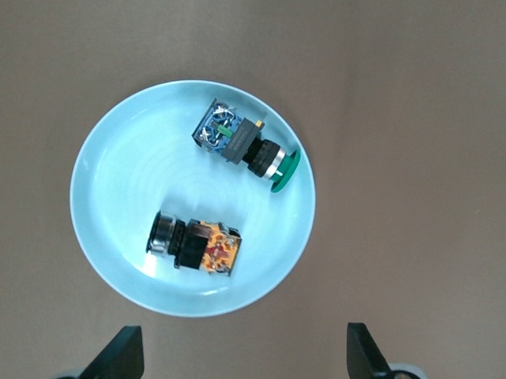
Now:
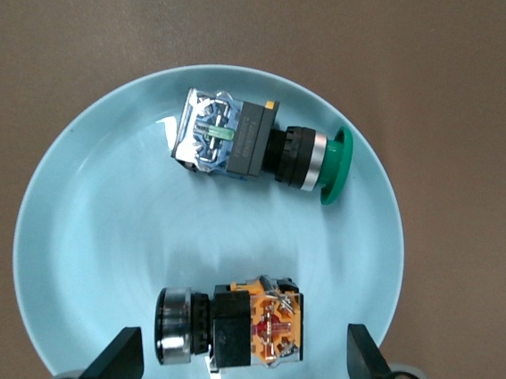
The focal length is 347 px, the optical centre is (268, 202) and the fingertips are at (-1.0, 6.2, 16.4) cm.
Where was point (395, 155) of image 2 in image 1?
[326, 175]
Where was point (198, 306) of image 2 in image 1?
[179, 227]
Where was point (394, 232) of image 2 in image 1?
[307, 222]
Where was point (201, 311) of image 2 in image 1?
[179, 230]
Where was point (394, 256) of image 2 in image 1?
[303, 236]
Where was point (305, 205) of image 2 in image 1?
[261, 188]
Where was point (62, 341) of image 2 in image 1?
[86, 226]
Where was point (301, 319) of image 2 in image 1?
[236, 253]
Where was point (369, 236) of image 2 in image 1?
[292, 220]
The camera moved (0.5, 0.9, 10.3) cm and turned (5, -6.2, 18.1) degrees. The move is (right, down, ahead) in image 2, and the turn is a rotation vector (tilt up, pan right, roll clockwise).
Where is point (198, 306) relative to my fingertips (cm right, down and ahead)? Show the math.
Same point in image 1: (179, 227)
Lens distortion: small
With the camera's turn undone = (179, 227) rotated by (-5, 6.2, -18.1) degrees = (233, 277)
Shift in x = 233 - 198 = 35 px
Pixels from centre = 233 - 268 = -35 px
Depth = (focal length · move right - pixels from centre · move ahead) / shift = (347 · 0.5 - (-35) · 10.3) / 35 = (173.5 - (-360.5)) / 35 = 534 / 35 = 15.3 cm
Right of the camera = (x - centre x) · depth / focal length = (198 - 268) · 15.3 / 347 = -3.1 cm
Down from the camera = (y - centre y) · depth / focal length = (306 - 202) · 15.3 / 347 = 4.6 cm
From the fingertips = (right, down, depth) - fingertips = (-3.1, 4.6, 15.3) - (-1.0, 6.2, 16.4) = (-2.1, -1.6, -1.1) cm
Between the fingers? maybe
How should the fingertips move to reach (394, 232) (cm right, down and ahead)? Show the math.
Same point in image 1: (307, 222)
Lens distortion: small
With the camera's turn undone = (307, 222) rotated by (-5, 6.2, -18.1) degrees = (355, 233)
Shift in x = 355 - 394 = -39 px
Pixels from centre = 355 - 268 = 87 px
Depth = (focal length · move right - pixels from centre · move ahead) / shift = (347 · 0.5 - 87 · 10.3) / (-39) = (173.5 - 896.1) / (-39) = -722.6 / (-39) = 18.5 cm
Right of the camera = (x - centre x) · depth / focal length = (394 - 268) · 18.5 / 347 = 6.7 cm
Down from the camera = (y - centre y) · depth / focal length = (232 - 202) · 18.5 / 347 = 1.6 cm
From the fingertips = (right, down, depth) - fingertips = (6.7, 1.6, 18.5) - (-1.0, 6.2, 16.4) = (7.7, -4.6, 2.1) cm
Between the fingers? no
